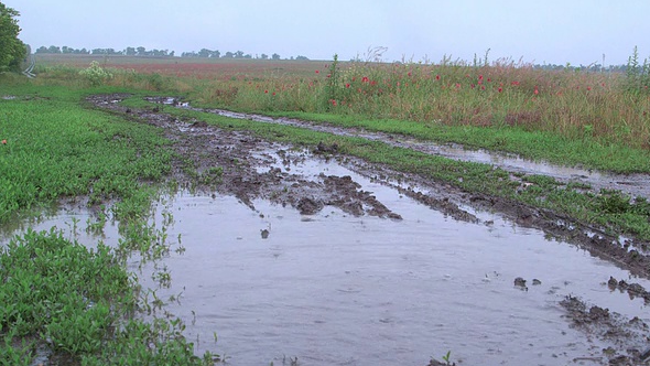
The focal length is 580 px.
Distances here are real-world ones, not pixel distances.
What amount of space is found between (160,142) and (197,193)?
441cm

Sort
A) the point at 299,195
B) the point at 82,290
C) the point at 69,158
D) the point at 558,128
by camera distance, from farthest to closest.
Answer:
the point at 558,128
the point at 69,158
the point at 299,195
the point at 82,290

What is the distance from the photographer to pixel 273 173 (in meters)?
9.55

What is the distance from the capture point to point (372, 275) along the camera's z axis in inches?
210

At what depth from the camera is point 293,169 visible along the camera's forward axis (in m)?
10.2

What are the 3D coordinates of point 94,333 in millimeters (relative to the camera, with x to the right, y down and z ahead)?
(-1518, 989, 3814)

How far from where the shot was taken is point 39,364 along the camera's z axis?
357 cm

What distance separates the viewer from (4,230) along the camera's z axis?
6.35m

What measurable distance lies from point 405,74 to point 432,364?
17.4 meters

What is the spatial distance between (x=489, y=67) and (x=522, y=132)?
21.5 ft

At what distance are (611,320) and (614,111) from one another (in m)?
10.0

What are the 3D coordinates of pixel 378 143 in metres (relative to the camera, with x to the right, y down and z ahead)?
(1.17, -0.86, 12.72)

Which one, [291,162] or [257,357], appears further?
[291,162]

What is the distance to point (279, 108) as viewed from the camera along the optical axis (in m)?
22.7

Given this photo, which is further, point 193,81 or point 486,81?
point 193,81

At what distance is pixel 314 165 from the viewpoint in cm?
1051

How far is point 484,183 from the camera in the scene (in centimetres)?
871

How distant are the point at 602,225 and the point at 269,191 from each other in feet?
14.4

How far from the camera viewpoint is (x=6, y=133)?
40.3ft

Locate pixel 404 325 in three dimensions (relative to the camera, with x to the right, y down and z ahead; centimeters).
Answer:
(59, 105, 427)

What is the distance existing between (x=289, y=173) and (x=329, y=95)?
11.9 meters

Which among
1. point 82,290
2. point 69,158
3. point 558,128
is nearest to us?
point 82,290
